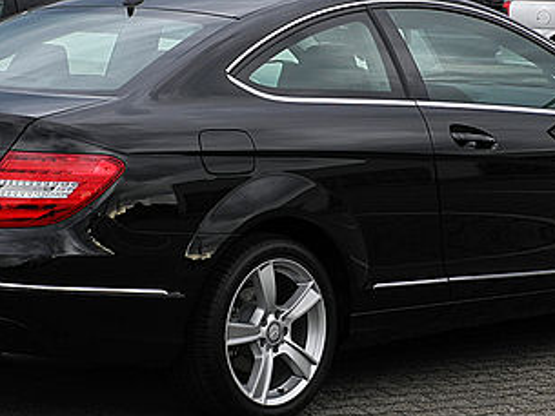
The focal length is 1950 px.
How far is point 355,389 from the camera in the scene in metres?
6.40

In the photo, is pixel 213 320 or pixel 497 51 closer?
pixel 213 320

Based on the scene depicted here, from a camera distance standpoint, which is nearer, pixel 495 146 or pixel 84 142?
pixel 84 142

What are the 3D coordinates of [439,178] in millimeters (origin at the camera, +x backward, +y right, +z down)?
(-6250, 518, -93)

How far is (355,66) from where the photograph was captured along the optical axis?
6.26 meters

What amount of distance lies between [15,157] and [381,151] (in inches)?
50.1

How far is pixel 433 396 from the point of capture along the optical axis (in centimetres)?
629

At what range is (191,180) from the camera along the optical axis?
18.1 feet

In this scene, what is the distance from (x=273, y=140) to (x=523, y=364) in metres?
1.58

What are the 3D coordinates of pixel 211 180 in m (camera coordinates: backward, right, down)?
(-5.56, -0.19, -0.08)

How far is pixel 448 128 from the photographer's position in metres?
6.35

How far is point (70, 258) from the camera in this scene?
530cm

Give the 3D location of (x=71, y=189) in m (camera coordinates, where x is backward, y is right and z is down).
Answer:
(-5.33, -0.56, -0.05)

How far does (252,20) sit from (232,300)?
100 cm

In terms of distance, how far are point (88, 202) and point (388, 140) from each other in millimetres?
1187

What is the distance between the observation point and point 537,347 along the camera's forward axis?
7.18m

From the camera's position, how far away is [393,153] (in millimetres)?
6124

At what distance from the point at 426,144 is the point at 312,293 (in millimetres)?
697

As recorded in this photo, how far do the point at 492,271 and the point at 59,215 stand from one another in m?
1.77

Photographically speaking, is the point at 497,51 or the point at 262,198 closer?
the point at 262,198

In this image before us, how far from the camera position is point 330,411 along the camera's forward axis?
606 cm
